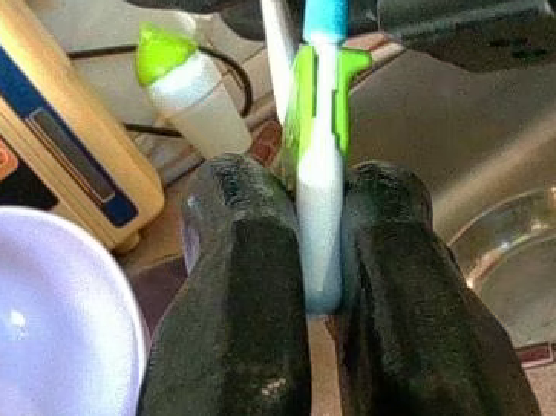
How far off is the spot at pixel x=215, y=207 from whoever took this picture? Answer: 0.085 m.
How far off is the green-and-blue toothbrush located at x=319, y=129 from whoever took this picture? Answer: 0.095 m.
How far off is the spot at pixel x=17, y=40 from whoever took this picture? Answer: 0.339 m.
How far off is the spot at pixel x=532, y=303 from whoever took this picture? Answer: 0.388 m.
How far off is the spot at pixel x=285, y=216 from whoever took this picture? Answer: 0.083 m.
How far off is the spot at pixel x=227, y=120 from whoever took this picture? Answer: 0.440 m.
